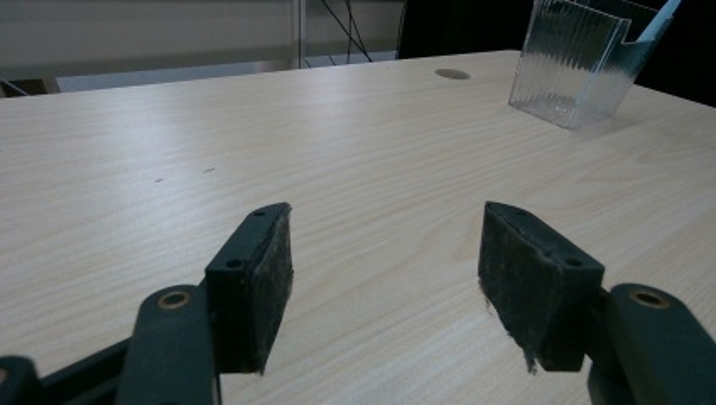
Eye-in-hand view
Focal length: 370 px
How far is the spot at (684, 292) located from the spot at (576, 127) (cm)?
22.4 centimetres.
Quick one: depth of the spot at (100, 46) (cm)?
123.3 centimetres.
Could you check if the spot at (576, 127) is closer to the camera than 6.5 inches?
No.
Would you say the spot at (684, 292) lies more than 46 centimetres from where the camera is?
No.
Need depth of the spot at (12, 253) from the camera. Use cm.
18.0 centimetres.
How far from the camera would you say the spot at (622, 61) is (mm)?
345 millimetres.
